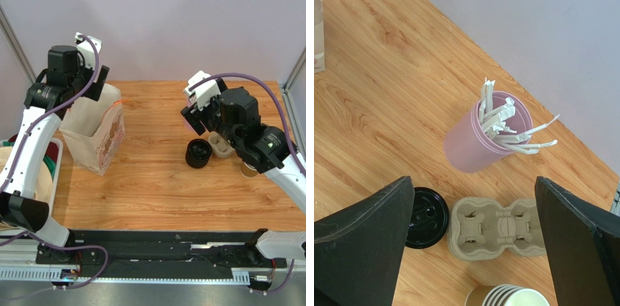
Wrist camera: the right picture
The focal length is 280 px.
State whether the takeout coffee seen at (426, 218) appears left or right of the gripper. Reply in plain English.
Aligning the TCP with the takeout coffee seen at (426, 218) requires a shift to the left.
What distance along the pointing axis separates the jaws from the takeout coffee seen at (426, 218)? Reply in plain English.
The takeout coffee seen at (426, 218) lies ahead of the gripper tips, along the gripper axis, by 11.0 centimetres.
